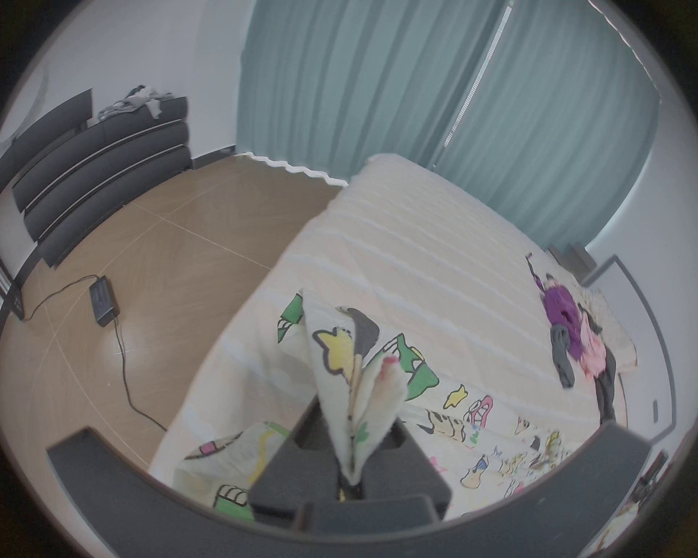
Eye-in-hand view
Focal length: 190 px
How far away does the spot at pixel column 506, row 170 sit from the point where this was shot in millimetres?
958
Please verify whether the lens is less than 200mm from the spot at pixel column 329, row 229.
No
Quick one: depth of the spot at pixel column 340, row 126 in millimetres?
1121
Checking: how far is the spot at pixel column 347, row 154 from my camera right now in millimetres?
1258
which one closer to camera, the spot at pixel column 483, row 330 or the spot at pixel column 435, row 178?
spot at pixel column 483, row 330
What's the range from the camera to the spot at pixel column 228, row 336 in millimetres?
164
